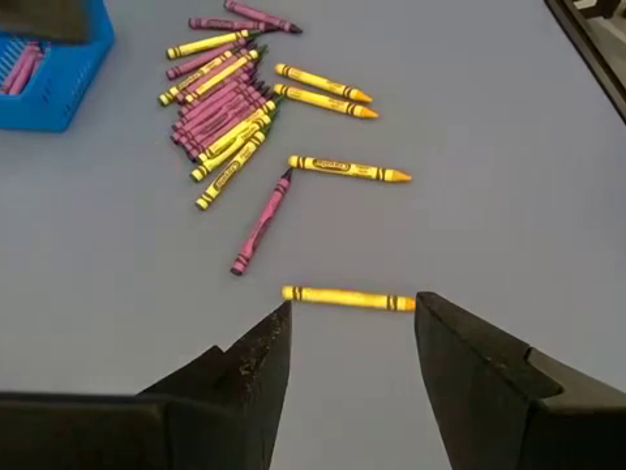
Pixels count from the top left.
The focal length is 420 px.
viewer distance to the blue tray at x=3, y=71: 39.9 centimeters
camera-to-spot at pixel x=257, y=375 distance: 6.6 centimeters
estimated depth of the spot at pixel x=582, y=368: 24.3 centimeters
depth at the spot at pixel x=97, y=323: 28.7 centimeters
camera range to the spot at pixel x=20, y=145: 37.1 centimeters
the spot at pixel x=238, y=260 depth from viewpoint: 28.8 centimeters
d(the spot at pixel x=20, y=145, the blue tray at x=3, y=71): 9.1 centimeters
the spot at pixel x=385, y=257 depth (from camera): 28.5 centimeters
